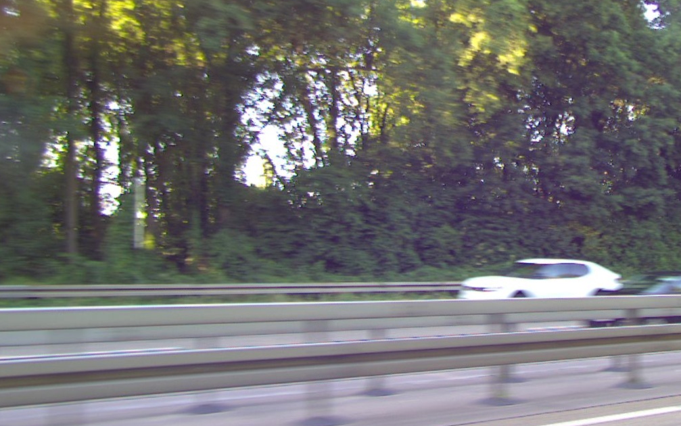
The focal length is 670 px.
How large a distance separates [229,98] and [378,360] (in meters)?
23.0

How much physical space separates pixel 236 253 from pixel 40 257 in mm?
6099

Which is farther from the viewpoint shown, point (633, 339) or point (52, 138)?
point (52, 138)

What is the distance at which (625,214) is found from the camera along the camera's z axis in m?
29.9

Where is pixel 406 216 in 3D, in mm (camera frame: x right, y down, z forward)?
(2752, 128, 27325)

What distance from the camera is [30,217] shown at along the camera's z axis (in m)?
22.3

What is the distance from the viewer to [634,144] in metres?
28.2

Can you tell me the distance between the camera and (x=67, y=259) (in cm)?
2477

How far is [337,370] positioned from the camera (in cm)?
589

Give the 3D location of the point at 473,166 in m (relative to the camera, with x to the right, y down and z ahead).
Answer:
(6.00, -2.01, 29.61)

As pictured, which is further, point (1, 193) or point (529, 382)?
point (1, 193)

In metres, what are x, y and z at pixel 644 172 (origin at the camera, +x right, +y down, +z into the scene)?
(14.79, -1.97, 30.84)

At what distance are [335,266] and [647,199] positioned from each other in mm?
15506

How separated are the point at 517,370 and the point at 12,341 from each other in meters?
6.28

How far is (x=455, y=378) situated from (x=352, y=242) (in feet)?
58.3

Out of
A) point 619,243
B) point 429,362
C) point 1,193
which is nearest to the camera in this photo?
point 429,362

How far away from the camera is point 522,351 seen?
6542mm

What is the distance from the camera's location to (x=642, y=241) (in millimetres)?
30363

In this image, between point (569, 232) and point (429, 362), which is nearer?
point (429, 362)

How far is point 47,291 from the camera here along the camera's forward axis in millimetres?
18923

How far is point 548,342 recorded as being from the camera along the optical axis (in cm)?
676

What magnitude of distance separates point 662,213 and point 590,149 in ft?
22.1

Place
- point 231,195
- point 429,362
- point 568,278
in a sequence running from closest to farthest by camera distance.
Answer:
point 429,362 < point 568,278 < point 231,195
